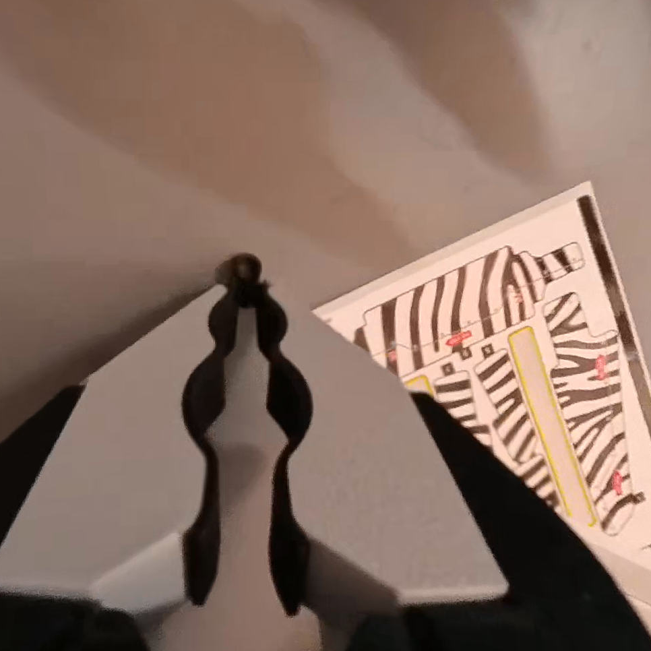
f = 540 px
So how far away from us is pixel 517,397 in this picture? Approx. 18.2 centimetres.
Estimate, in the real 3D scene, the distance from pixel 435,381 to pixel 517,397. Approx. 2.8 centimetres.
How far from pixel 327,284 is pixel 119,331? Approx. 6.2 centimetres.
Tell me the distance between the camera and pixel 435,381. Approx. 17.4 centimetres.
Which is closer to where the photo was taken from, pixel 286,378 or pixel 119,331? Pixel 286,378.
For this image, determine the depth of pixel 98,176. Approx. 14.0 centimetres.
